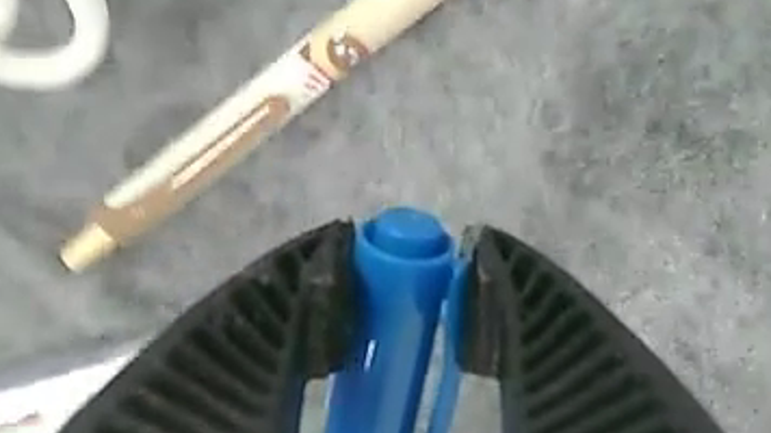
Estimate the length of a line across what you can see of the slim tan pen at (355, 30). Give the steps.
Actual span ≈ 1.1 cm
Edge pixels: (341, 12), (373, 53)
Span in pixels = sqrt((373 - 341)^2 + (53 - 12)^2) = 52 px
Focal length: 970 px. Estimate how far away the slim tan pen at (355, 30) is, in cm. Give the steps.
Depth = focal length * actual span / span in pixels = 970 * 1.1 / 52 = 20.5 cm
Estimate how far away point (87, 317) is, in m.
0.206
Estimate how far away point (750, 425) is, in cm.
21.2
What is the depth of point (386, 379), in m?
0.129
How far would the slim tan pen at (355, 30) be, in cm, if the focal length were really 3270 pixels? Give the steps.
Depth = focal length * actual span / span in pixels = 3270 * 1.1 / 52 = 69.2 cm
